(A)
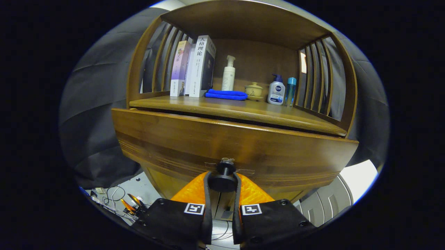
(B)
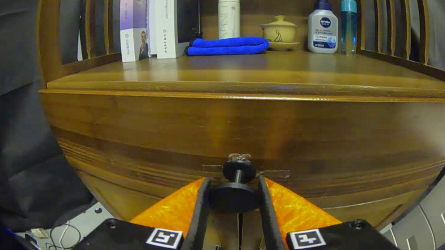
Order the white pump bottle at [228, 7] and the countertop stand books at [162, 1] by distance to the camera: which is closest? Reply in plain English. The countertop stand books, by the look of it.
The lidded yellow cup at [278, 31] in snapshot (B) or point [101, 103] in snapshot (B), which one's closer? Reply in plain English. It looks like point [101, 103] in snapshot (B) is nearer.
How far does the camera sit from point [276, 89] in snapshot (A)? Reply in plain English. About 14.9 inches.
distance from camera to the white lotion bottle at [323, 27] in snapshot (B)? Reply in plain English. It's roughly 12.0 inches from the lens.
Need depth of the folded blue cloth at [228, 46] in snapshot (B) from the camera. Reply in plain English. Somewhere near 11.8 inches.
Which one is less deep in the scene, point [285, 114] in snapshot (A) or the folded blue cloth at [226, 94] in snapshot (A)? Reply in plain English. Point [285, 114] in snapshot (A) is the nearer one.
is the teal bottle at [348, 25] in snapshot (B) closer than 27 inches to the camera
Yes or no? yes
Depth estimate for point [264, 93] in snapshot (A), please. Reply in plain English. The depth is 18.4 inches.
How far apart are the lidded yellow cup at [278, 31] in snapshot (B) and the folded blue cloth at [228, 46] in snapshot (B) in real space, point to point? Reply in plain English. ~4.6 inches
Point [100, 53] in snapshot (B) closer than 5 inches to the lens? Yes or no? no
